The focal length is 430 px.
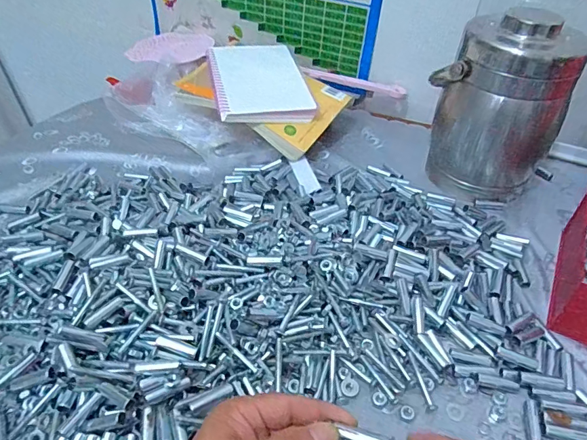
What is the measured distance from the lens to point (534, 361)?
1.366 feet

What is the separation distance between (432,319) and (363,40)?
1.711 ft

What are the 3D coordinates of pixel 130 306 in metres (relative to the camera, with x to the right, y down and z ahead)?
(-0.161, 0.086, 0.424)

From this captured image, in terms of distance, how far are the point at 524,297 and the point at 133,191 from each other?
0.510 metres

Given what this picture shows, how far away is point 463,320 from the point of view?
0.449 meters

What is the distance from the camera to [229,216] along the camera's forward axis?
52.9cm

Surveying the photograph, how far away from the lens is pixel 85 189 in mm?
604

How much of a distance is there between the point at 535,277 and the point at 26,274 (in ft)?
1.904

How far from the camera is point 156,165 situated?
65.5cm

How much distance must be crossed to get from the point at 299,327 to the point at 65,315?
0.769 ft

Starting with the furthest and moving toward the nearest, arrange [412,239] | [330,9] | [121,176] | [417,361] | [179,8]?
1. [179,8]
2. [330,9]
3. [121,176]
4. [412,239]
5. [417,361]

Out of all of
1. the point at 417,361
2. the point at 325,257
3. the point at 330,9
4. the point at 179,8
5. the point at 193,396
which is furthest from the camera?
the point at 179,8

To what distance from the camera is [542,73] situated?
0.516 m

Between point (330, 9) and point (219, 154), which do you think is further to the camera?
point (330, 9)

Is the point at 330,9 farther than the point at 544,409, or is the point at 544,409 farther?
the point at 330,9

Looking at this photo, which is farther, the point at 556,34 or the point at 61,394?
the point at 556,34

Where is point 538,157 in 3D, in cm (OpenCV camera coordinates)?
(33.3, -8.5, 58.3)

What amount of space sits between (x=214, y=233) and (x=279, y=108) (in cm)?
24.6

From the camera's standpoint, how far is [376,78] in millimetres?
786

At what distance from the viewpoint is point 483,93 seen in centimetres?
55.6

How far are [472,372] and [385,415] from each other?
0.099m

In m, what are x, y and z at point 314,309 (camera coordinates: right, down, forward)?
(0.022, 0.091, 0.438)

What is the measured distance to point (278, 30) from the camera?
0.804 metres
